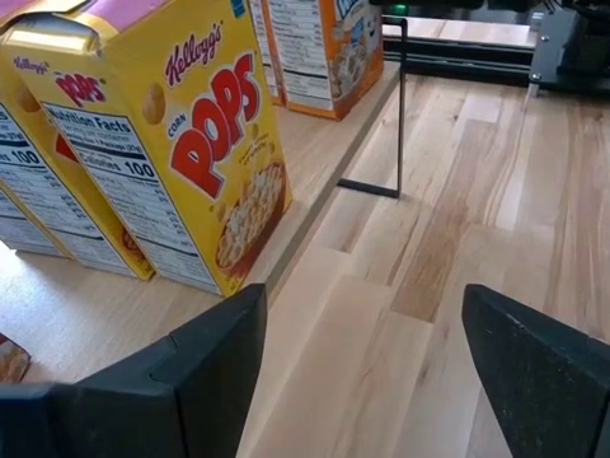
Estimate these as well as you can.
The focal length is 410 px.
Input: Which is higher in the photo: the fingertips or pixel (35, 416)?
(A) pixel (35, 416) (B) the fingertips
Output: (B)
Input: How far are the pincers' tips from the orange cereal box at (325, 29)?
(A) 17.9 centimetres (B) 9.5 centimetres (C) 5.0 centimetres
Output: (A)
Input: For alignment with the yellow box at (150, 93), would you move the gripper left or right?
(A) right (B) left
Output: (B)
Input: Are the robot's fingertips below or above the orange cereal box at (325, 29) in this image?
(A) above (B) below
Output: (B)
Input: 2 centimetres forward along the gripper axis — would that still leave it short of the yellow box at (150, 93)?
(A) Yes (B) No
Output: (A)
